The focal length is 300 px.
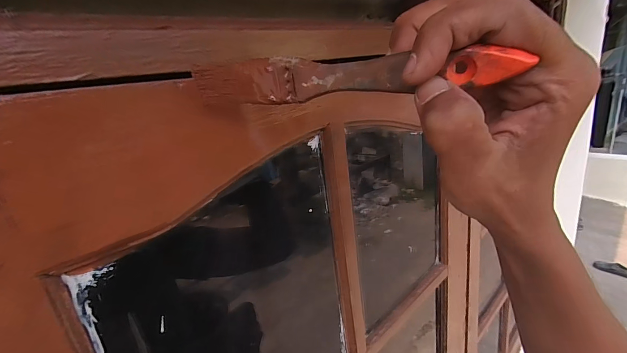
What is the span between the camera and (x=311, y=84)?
153 millimetres

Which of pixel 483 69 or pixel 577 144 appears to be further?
pixel 577 144

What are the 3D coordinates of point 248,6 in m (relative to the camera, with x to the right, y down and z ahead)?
(-0.072, -0.189, 0.330)

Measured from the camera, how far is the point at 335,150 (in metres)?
0.306

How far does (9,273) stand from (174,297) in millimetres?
336

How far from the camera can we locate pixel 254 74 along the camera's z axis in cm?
16.9

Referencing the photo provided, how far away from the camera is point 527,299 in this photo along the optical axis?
194 millimetres

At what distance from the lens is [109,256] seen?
192 millimetres

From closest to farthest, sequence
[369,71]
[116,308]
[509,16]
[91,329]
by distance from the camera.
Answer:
[509,16] → [369,71] → [91,329] → [116,308]

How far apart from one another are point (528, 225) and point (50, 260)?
0.817ft

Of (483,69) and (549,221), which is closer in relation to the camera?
(483,69)

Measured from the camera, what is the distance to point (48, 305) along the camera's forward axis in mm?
165

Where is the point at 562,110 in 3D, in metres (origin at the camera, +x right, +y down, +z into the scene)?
(0.093, -0.025, 0.111)

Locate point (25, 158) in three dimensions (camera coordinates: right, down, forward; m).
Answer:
(-0.145, -0.009, 0.149)

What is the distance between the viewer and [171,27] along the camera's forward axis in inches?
7.38

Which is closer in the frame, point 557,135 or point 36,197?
point 557,135

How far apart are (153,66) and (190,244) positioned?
0.366 metres

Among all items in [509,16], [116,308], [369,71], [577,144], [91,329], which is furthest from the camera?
[577,144]

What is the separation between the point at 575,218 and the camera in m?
1.749

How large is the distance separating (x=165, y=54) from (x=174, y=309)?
0.399 metres

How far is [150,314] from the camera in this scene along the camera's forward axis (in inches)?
16.84

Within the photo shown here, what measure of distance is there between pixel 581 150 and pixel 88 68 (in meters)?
2.135

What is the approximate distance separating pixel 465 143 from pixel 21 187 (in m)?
0.207
